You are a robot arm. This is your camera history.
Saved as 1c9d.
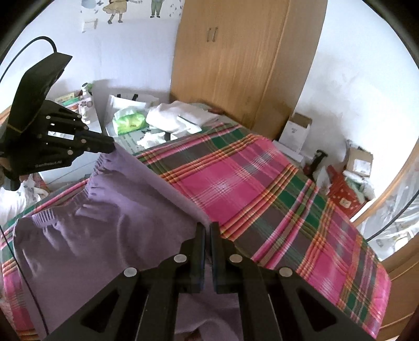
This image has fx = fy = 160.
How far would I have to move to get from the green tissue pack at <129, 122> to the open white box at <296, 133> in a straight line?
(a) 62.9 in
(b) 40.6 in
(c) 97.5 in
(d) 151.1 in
b

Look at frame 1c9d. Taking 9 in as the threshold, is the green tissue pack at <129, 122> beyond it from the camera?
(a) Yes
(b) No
a

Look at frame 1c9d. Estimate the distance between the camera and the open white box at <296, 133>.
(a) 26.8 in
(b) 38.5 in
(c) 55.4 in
b

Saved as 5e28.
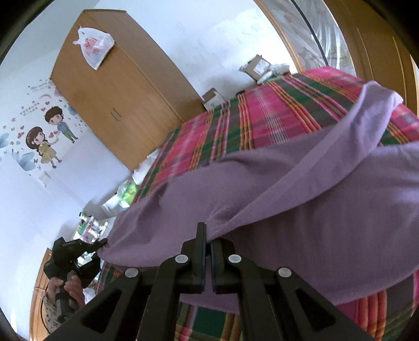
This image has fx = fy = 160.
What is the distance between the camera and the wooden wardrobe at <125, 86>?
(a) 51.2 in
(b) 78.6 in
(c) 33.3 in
c

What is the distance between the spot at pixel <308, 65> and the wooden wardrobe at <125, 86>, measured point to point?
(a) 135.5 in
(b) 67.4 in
b

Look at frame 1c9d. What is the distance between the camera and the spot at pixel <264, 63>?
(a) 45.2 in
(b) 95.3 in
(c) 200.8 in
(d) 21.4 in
d

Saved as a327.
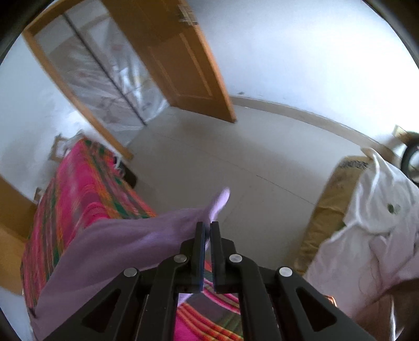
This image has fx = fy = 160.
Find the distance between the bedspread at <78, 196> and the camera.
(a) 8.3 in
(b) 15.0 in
a

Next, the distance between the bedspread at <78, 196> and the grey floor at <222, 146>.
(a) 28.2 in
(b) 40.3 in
b

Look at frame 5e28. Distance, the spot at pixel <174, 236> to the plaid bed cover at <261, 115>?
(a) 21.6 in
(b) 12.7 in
b

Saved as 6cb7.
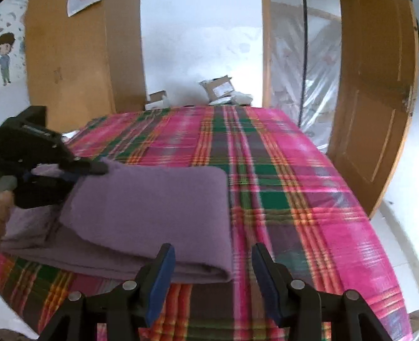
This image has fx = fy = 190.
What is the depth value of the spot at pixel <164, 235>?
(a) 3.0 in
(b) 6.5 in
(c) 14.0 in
b

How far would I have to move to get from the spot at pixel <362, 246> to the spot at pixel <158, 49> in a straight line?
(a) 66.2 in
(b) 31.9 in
a

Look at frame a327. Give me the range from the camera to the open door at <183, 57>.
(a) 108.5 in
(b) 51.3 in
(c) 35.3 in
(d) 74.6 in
c

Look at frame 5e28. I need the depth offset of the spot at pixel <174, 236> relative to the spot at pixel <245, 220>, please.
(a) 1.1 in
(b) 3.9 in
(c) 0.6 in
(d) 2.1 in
b

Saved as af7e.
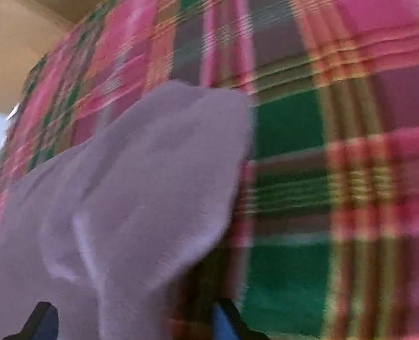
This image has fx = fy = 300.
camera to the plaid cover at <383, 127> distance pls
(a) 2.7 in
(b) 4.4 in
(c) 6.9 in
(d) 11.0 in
b

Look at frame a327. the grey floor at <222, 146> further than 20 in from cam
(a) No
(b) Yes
b

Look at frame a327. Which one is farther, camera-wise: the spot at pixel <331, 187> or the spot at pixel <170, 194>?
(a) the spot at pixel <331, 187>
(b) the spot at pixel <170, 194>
b

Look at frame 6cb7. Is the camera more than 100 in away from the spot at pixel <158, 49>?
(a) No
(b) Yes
a

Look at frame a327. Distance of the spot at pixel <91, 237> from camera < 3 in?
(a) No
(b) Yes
a

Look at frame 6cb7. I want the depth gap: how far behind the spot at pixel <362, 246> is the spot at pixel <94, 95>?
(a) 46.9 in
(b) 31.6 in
b

